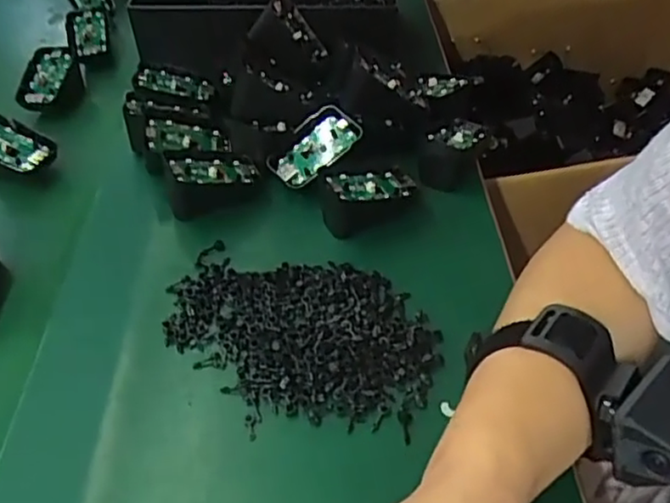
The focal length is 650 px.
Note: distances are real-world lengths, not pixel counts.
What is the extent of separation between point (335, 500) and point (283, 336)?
0.327ft

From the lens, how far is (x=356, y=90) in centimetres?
48.6

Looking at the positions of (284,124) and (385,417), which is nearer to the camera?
(385,417)

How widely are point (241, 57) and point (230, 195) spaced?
12.1 cm

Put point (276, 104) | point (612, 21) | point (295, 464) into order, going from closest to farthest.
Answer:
point (295, 464), point (276, 104), point (612, 21)

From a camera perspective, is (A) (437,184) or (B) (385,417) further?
(A) (437,184)

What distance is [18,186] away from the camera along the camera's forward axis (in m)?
0.530

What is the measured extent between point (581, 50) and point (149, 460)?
84.1 cm

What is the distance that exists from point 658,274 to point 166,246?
1.018ft

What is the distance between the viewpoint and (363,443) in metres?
0.349

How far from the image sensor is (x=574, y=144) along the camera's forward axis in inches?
35.93

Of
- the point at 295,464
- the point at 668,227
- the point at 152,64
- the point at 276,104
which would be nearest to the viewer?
the point at 668,227

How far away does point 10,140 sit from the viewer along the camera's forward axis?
52.1 centimetres

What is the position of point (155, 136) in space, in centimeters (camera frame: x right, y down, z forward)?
(-13.5, -8.7, 48.7)

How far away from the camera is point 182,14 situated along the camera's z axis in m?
0.533

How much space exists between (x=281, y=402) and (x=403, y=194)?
171 millimetres

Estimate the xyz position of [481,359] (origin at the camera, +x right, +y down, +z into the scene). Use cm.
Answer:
(7.2, 5.3, 32.1)

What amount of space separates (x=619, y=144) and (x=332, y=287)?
0.692 metres

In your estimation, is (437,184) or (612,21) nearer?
(437,184)

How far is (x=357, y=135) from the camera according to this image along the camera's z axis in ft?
1.572

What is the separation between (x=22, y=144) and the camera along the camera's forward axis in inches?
20.48

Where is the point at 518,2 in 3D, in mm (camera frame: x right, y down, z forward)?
(251, -340, 879)

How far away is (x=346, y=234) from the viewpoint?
0.455 m
